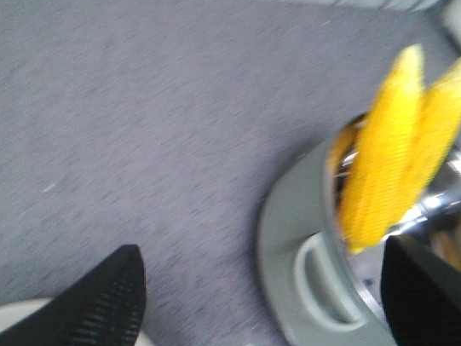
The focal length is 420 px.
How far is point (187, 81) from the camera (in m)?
0.498
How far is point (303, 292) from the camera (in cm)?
29.3
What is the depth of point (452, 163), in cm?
44.5
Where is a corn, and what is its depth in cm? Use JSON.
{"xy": [383, 141], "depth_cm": 36.4}
